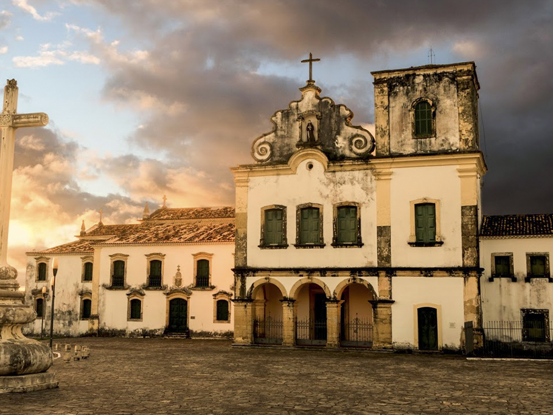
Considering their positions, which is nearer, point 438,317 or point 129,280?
point 438,317

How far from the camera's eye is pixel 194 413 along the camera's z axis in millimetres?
10316

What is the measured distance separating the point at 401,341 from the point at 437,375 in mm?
9409

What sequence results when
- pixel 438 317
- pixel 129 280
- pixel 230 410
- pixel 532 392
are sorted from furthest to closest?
pixel 129 280 → pixel 438 317 → pixel 532 392 → pixel 230 410

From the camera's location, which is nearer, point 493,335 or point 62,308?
point 493,335

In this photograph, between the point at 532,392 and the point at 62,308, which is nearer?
the point at 532,392

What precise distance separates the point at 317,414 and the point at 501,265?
19358mm

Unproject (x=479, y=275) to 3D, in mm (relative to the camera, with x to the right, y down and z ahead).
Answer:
(8145, 2730, 26294)

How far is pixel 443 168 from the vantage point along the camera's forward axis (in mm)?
26821

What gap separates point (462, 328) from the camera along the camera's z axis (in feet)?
85.0

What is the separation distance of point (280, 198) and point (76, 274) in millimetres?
17434

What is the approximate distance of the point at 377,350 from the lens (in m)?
26.9

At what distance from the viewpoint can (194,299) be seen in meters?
36.2

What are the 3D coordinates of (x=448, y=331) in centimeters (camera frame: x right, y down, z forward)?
(681, 494, 2611)

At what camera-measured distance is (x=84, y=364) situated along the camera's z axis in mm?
18801

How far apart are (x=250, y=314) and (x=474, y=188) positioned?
11135mm

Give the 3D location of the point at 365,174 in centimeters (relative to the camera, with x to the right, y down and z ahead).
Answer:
(386, -146, 2800)

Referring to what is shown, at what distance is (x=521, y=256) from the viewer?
27.4 m

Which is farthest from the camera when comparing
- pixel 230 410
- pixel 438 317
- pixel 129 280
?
pixel 129 280

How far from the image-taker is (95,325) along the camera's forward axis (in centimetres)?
3817

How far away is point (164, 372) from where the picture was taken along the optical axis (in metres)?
17.1

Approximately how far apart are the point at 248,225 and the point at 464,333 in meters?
10.4

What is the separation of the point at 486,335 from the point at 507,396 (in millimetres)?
14507
